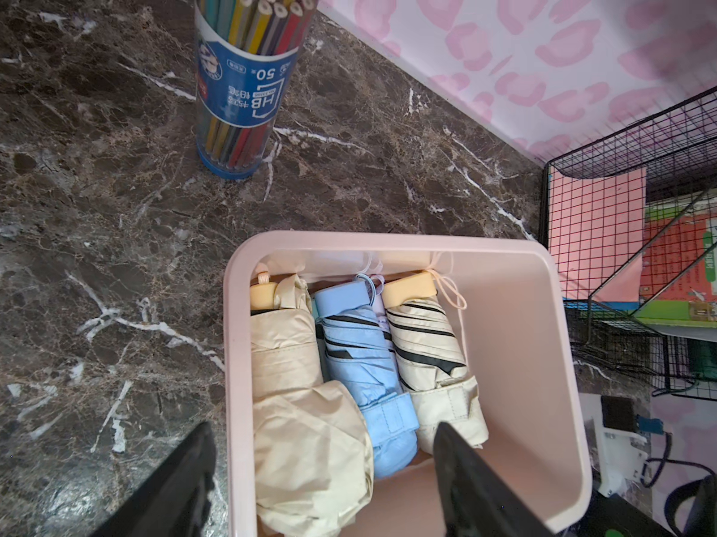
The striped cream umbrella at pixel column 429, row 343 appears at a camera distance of 293 millimeters.
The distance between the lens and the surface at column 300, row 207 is 340 millimeters.
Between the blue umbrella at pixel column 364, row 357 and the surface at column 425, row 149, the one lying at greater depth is the surface at column 425, row 149.
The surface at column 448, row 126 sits 479 millimeters from the camera.
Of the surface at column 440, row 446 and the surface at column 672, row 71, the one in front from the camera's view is the surface at column 440, row 446.
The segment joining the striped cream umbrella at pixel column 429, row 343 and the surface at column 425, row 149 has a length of 277 millimeters.
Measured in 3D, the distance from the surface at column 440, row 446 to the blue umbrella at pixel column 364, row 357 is 168 millimeters.
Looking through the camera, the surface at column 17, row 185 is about 219 millimeters away.
